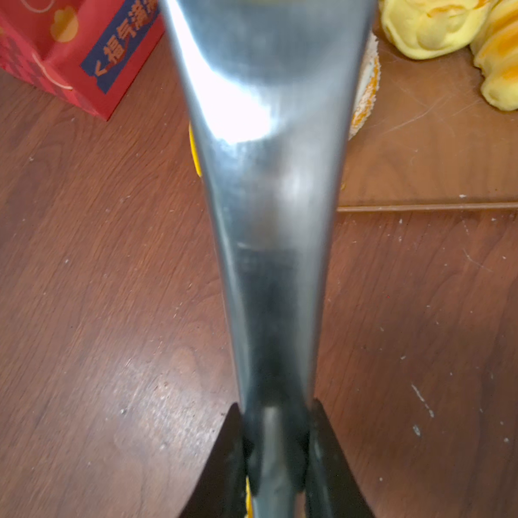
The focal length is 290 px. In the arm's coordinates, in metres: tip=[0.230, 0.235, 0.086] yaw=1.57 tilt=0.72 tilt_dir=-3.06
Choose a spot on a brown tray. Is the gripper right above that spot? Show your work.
Brown tray: pixel (437, 152)
Spot straight below the gripper: (290, 382)
Offset right in the picture: about 0.099 m
Offset up in the picture: about 0.136 m
Picture right, in the arm's axes = (cos(yaw), sin(yaw)) = (cos(1.57), sin(1.57)) = (0.001, 1.000)
Picture up, in the arm's axes = (-sin(yaw), cos(yaw)) = (-1.000, 0.001)
Move = offset right * picture right + offset up * picture up = 0.099 * (0.001, 1.000) + 0.136 * (-1.000, 0.001) = (-0.136, 0.099) m
New position = tip + move = (0.230, 0.235) + (-0.136, 0.099) = (0.094, 0.334) m
Distance to move = sqrt((-0.136)^2 + 0.099^2) = 0.168 m
Lined up (within 0.02 m)? 0.168 >= 0.02, so no
